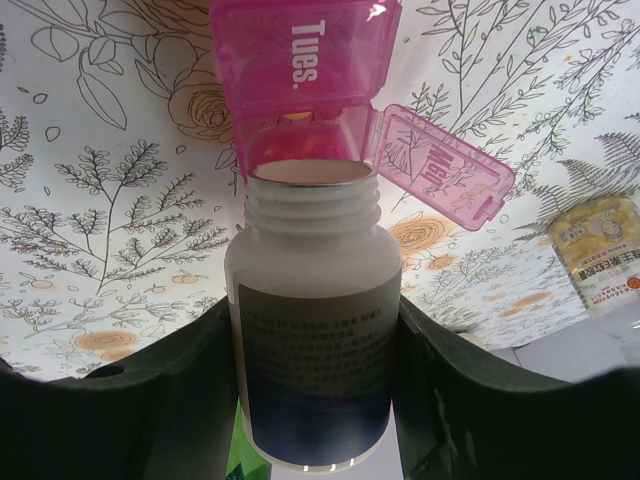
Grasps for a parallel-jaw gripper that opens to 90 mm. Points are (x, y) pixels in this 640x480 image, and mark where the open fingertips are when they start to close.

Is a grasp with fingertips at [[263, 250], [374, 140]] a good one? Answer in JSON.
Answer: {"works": false, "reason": "finger_hits_object"}

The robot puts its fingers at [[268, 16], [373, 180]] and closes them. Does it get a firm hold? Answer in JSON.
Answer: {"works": false, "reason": "slips"}

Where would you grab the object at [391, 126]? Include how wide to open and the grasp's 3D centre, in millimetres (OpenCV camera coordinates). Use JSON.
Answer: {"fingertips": [[338, 140], [494, 121]], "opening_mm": 49, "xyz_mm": [29, -33, 115]}

